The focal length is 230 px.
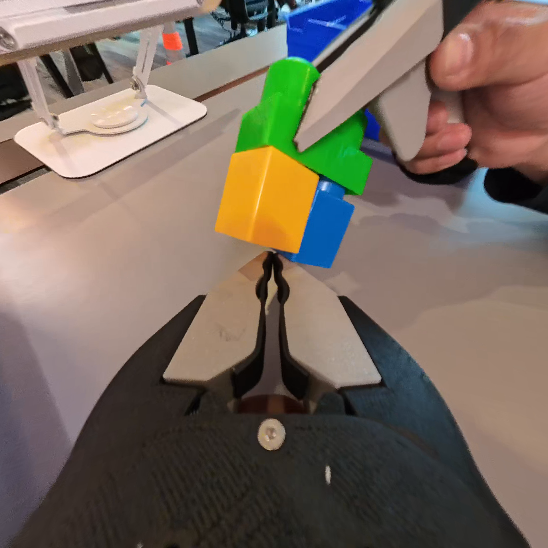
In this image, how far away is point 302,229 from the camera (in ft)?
0.356

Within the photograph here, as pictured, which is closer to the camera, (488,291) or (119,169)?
(488,291)

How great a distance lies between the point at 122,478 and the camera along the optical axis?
0.142ft

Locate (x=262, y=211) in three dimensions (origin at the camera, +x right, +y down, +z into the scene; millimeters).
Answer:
(-5, -26, 94)

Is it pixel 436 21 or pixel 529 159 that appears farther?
pixel 529 159

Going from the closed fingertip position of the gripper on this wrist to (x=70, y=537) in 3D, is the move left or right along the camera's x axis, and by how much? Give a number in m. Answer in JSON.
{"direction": "left", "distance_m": 0.033}

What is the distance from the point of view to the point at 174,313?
0.183 m

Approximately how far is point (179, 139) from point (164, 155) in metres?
0.039

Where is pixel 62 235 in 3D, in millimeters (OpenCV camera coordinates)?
(-206, -38, 224)

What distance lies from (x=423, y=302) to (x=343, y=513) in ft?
0.616

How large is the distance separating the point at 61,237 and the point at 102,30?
0.188 meters

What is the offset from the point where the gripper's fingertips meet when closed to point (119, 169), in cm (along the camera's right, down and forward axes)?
(-18.8, -11.2, 12.8)

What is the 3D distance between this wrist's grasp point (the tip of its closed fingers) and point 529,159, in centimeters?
18.2

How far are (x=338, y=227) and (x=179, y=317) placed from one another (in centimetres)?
8.7

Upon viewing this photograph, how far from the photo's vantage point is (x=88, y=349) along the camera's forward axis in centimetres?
16.7

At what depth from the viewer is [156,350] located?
0.072 meters

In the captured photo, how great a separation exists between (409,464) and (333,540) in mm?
20

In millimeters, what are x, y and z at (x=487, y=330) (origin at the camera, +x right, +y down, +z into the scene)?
(164, 44, 177)

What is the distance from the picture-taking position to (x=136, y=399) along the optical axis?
60 millimetres

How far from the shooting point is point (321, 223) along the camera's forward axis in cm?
11.4

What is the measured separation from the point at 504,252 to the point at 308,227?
0.228 metres

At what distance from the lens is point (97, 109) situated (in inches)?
13.39

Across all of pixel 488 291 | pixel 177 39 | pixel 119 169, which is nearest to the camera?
pixel 488 291

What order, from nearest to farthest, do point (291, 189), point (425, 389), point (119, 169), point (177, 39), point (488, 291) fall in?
point (425, 389) → point (291, 189) → point (488, 291) → point (119, 169) → point (177, 39)

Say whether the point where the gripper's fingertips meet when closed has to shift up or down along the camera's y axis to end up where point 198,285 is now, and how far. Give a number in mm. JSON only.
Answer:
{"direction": "down", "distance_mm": 24}

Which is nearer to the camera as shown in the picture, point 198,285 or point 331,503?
point 331,503

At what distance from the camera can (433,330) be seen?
0.582 feet
